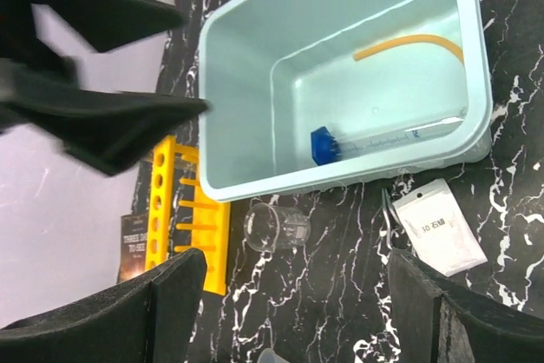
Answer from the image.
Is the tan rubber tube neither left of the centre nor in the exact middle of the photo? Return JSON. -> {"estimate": "yes"}
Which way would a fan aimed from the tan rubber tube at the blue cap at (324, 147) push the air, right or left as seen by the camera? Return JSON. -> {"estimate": "left"}
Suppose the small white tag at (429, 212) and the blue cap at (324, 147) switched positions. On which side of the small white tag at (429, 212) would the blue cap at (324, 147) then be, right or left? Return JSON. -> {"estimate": "right"}
